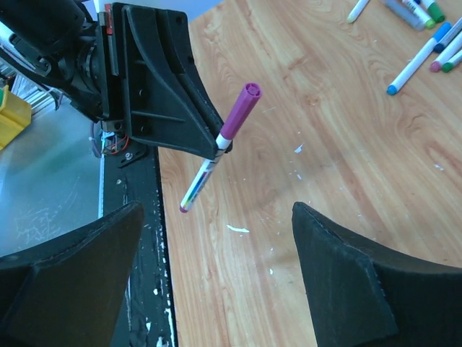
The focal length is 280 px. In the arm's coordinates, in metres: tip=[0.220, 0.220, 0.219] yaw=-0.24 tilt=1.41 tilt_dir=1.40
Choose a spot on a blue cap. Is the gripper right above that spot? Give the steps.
Blue cap: pixel (442, 32)
Where the gripper would land: (296, 275)
Gap right in the picture: about 0.229 m
Gap up in the picture: about 0.285 m
Picture right, in the arm's axes = (cos(yaw), sin(yaw)) = (cos(-0.24), sin(-0.24)) = (0.971, -0.238)
Picture up, in the arm's axes = (-sin(yaw), cos(yaw)) = (0.238, 0.971)
Move = gap right * picture right + gap up * picture up = 0.229 * (0.971, -0.238) + 0.285 * (0.238, 0.971) = (0.290, 0.222) m
Goal = tip + move = (0.220, 0.220) + (0.290, 0.222) = (0.510, 0.442) m
Length of the move = sqrt(0.290^2 + 0.222^2) = 0.365 m
Lined up (within 0.02 m)? 0.365 >= 0.02, so no
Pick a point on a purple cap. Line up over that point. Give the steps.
Purple cap: pixel (250, 93)
Where the gripper would land: (296, 275)
Gap right in the picture: about 0.023 m, ignoring height (the point only appears left of the landing spot because of the viewpoint)
Gap up in the picture: about 0.070 m
Picture right, in the arm's axes = (cos(yaw), sin(yaw)) = (cos(-0.24), sin(-0.24)) = (0.971, -0.238)
Picture up, in the arm's axes = (-sin(yaw), cos(yaw)) = (0.238, 0.971)
Move = gap right * picture right + gap up * picture up = 0.023 * (0.971, -0.238) + 0.070 * (0.238, 0.971) = (0.039, 0.062) m
Goal = tip + move = (0.220, 0.220) + (0.039, 0.062) = (0.259, 0.282) m
Length of the move = sqrt(0.039^2 + 0.062^2) = 0.073 m
Lined up before moving (within 0.02 m)? 0.073 >= 0.02, so no
